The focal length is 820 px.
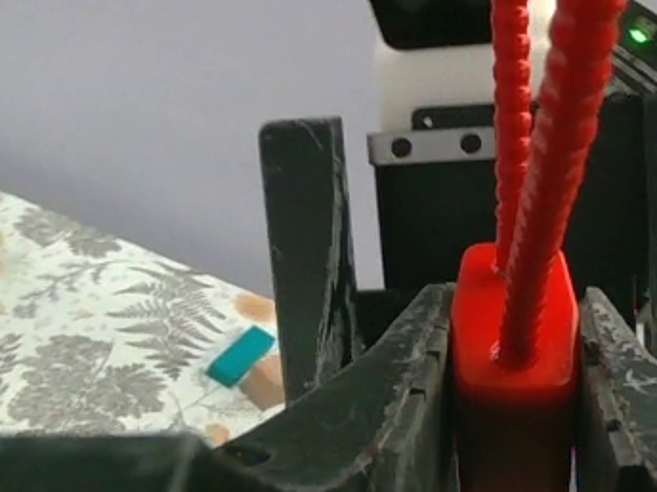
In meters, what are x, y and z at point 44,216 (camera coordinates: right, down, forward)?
(-0.257, -0.030, 0.851)

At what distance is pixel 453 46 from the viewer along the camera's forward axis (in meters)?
0.24

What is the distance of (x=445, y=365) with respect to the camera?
4.49 inches

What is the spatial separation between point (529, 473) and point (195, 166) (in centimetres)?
76.7

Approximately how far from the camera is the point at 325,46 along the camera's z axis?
2.559ft

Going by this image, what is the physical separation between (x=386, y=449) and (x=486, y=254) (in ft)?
0.19

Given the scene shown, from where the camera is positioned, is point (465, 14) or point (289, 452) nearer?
point (289, 452)

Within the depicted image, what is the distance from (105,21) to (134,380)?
0.33 m

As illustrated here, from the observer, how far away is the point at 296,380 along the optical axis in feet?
0.66

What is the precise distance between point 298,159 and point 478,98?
5.7 cm

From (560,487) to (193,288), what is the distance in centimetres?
74.6

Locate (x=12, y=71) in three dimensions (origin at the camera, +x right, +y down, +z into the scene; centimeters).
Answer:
(-28.5, -16.4, 84.0)

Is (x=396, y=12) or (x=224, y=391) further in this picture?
(x=224, y=391)

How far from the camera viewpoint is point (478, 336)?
0.12 m

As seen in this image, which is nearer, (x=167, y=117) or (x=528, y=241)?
(x=528, y=241)

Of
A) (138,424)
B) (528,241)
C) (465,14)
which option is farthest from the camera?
(138,424)

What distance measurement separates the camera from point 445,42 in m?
0.24

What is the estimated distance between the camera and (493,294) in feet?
0.40

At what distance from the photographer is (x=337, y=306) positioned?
21.0cm

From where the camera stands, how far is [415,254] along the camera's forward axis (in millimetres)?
243

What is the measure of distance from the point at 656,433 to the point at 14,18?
0.83m

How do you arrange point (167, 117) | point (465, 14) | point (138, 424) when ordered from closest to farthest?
point (465, 14) < point (138, 424) < point (167, 117)

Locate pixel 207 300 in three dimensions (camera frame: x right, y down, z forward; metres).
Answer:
(-0.110, 0.051, 0.837)
